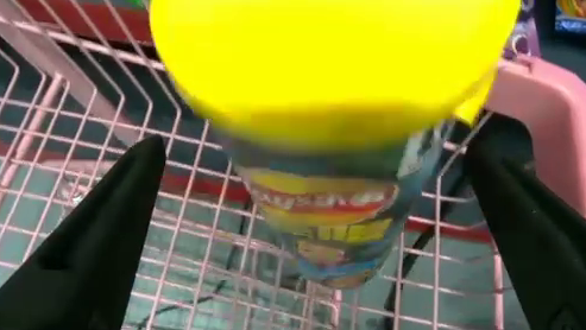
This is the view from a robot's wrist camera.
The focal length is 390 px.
Q: I want to know how far the spot at pixel (271, 132) is from the camera.
A: 6.9 centimetres
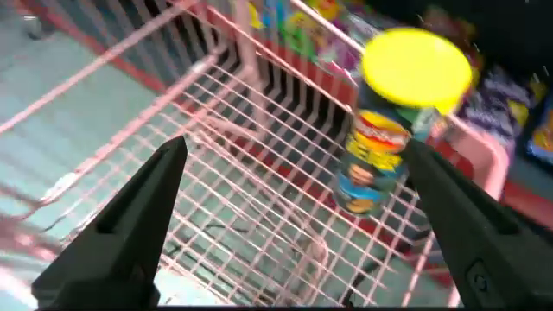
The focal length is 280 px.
Q: I want to know how far the spot at pixel (409, 85) is from the camera.
A: 19.2 centimetres
